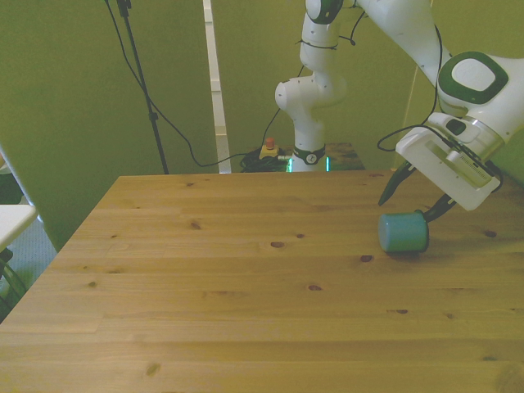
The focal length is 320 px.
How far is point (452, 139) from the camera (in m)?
0.580
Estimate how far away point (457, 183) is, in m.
0.614
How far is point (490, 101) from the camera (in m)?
0.560
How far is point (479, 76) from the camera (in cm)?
55.8
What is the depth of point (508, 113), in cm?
54.6
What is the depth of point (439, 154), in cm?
60.3
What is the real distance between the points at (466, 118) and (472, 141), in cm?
5.0
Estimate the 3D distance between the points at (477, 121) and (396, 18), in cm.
27.5
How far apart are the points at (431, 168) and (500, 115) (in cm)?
13.4
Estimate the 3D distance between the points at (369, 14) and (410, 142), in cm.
32.7
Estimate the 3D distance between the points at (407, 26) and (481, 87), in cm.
21.8
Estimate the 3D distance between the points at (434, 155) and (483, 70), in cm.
15.9
